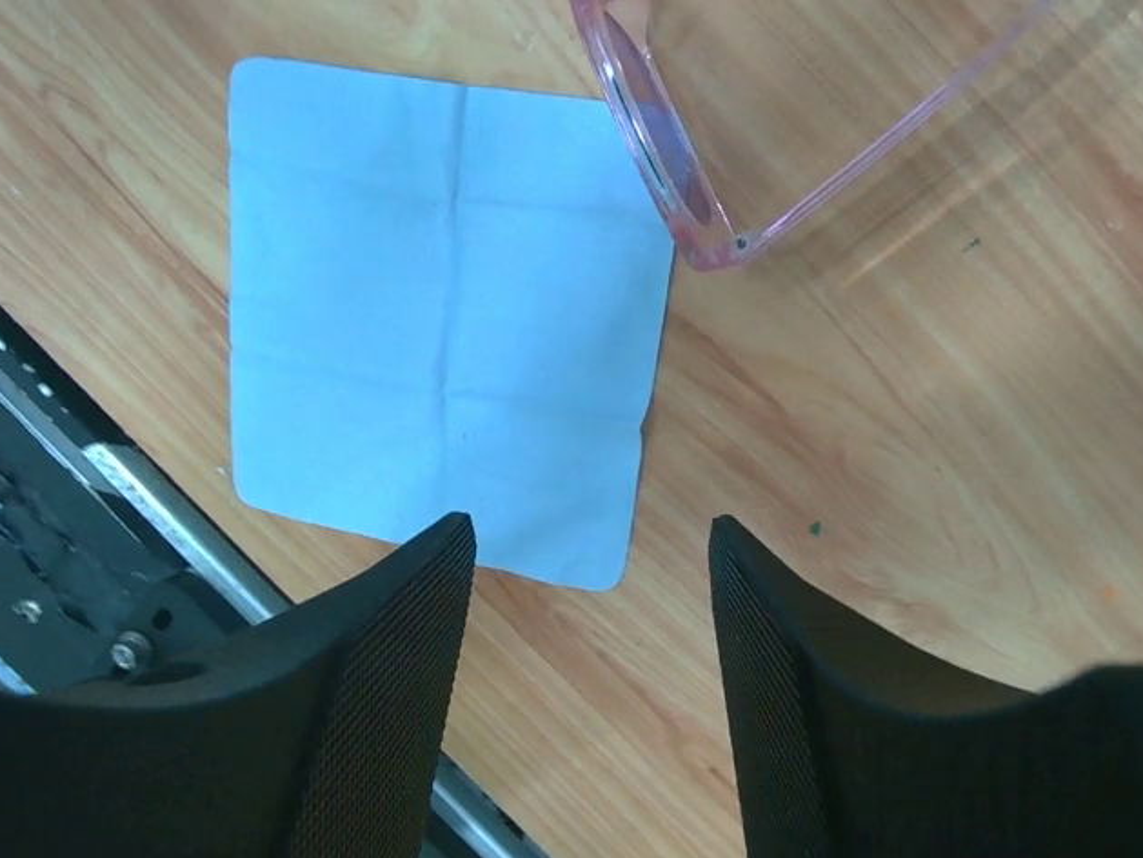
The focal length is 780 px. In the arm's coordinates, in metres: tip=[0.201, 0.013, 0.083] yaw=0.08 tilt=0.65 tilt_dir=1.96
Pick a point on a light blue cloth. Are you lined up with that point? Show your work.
Light blue cloth: pixel (451, 244)
Where the gripper would land if it went straight down: (656, 437)
Offset right in the picture ≈ -0.059 m
Offset up in the picture ≈ 0.053 m
Picture right, in the arm's axes = (cos(yaw), sin(yaw)) = (cos(0.08), sin(0.08)) = (0.997, 0.080)
Picture up, in the arm's axes = (-sin(yaw), cos(yaw)) = (-0.080, 0.997)
Move = offset right * picture right + offset up * picture up = -0.059 * (0.997, 0.080) + 0.053 * (-0.080, 0.997) = (-0.063, 0.048) m
Goal = tip + move = (0.201, 0.013) + (-0.063, 0.048) = (0.138, 0.061) m
Distance to move = sqrt((-0.063)^2 + 0.048^2) = 0.079 m
Lined up (within 0.02 m)? 0.079 >= 0.02, so no
